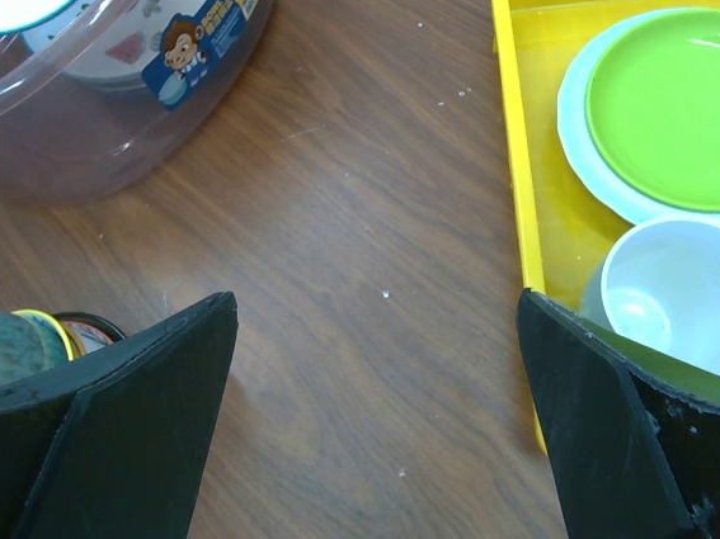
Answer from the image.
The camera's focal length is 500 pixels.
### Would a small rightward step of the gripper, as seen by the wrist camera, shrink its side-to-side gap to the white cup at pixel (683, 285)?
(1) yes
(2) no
1

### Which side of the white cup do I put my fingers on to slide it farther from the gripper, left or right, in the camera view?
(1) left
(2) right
1

